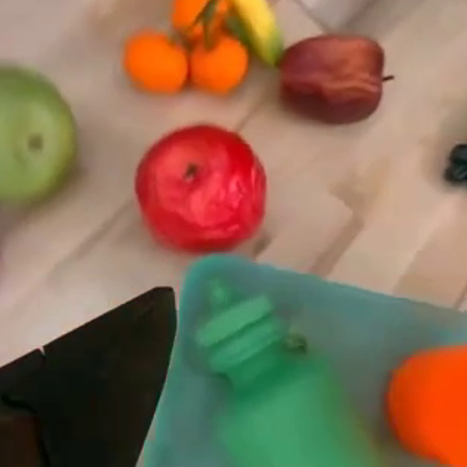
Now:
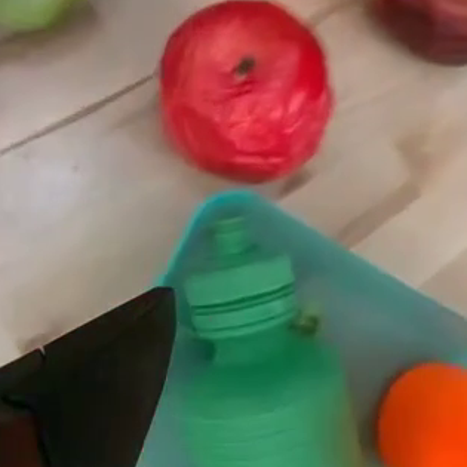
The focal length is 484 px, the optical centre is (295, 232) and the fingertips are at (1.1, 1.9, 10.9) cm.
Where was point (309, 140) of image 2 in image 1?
[253, 206]
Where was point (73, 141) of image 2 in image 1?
[88, 264]
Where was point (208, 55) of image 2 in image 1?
[165, 172]
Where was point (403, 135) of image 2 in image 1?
[336, 183]
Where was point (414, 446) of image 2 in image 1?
[417, 418]
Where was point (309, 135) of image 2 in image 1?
[252, 203]
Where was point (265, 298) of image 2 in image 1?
[253, 327]
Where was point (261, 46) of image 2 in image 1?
[199, 154]
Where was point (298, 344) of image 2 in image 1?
[293, 359]
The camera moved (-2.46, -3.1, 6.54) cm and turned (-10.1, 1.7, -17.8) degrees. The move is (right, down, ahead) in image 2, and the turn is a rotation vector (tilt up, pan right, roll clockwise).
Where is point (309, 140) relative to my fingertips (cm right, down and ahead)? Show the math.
In image 1: (253, 206)
Lens distortion: small
Without the rotation = (253, 206) rotated by (10.1, -1.7, 17.8) degrees = (261, 106)
Parallax in x = 261 - 309 = -48 px
Pixels from centre = 261 - 295 = -34 px
Depth = (focal length × move right - pixels from centre × move ahead) / parallax = (484 × (-2.46) - (-34) × 6.54) / (-48) = (-1190.64 - (-222.36)) / (-48) = -968.28 / (-48) = 20.2 cm
Right of the camera = (x - centre x) × depth / focal length = (309 - 295) × 20.2 / 484 = 0.6 cm
Down from the camera = (y - centre y) × depth / focal length = (140 - 232) × 20.2 / 484 = -3.8 cm
From the fingertips = (right, down, depth) - fingertips = (0.6, -3.8, 20.2) - (1.1, 1.9, 10.9) = (-0.5, -5.7, 9.3) cm
Between the fingers? no
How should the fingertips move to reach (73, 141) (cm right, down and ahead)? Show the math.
In image 1: (88, 264)
Lens distortion: small
Without the rotation = (88, 264) rotated by (10.1, -1.7, 17.8) degrees = (81, 110)
Parallax in y = 110 - 141 = -31 px
Pixels from centre = 110 - 232 = -122 px
Depth = (focal length × move down - pixels from centre × move ahead) / parallax = (484 × (-3.1) - (-122) × 6.54) / (-31) = (-1500.4 - (-797.88)) / (-31) = -702.52 / (-31) = 22.7 cm
Right of the camera = (x - centre x) × depth / focal length = (73 - 295) × 22.7 / 484 = -10.4 cm
Down from the camera = (y - centre y) × depth / focal length = (141 - 232) × 22.7 / 484 = -4.3 cm
From the fingertips = (right, down, depth) - fingertips = (-10.4, -4.3, 22.7) - (1.1, 1.9, 10.9) = (-11.5, -6.2, 11.8) cm
Between the fingers? no
